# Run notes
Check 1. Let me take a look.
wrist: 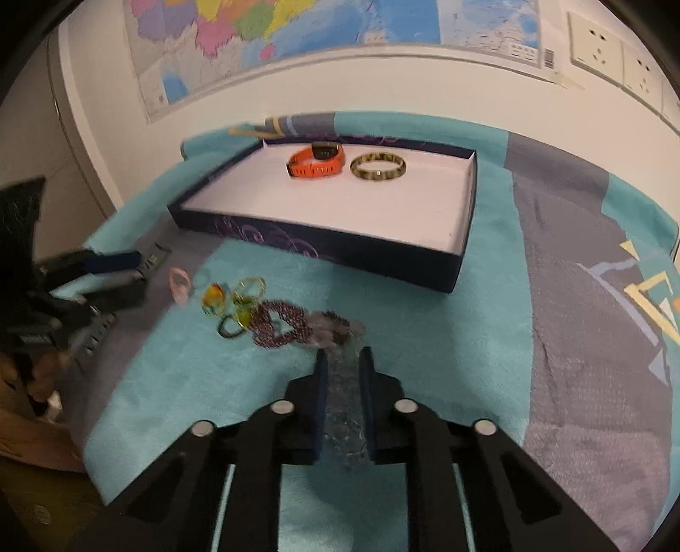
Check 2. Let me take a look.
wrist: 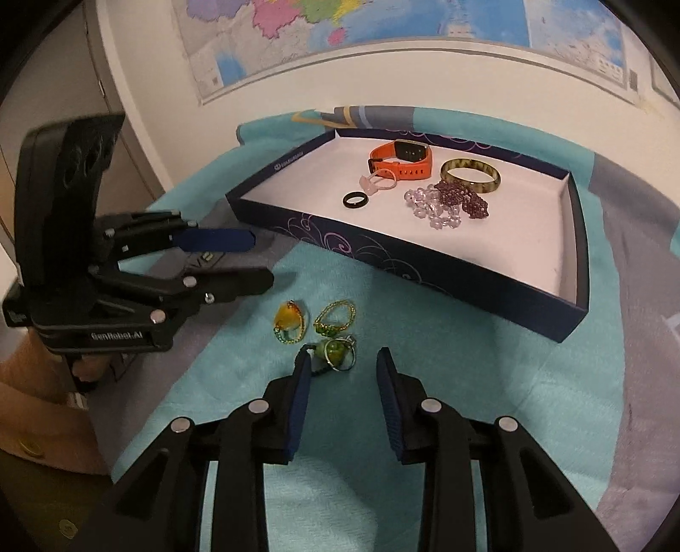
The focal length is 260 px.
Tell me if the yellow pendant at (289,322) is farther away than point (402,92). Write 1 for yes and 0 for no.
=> 0
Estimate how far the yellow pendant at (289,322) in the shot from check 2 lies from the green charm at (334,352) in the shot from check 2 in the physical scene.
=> Just about 3.4 centimeters.
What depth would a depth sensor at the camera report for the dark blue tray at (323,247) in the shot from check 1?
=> It's 17.3 centimeters away.
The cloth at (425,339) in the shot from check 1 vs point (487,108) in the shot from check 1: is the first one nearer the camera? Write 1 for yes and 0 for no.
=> 1
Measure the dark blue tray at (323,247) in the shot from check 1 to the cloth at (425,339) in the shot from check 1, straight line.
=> approx 8.9 centimeters
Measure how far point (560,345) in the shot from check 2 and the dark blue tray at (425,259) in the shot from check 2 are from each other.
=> My estimate is 9.5 centimeters.
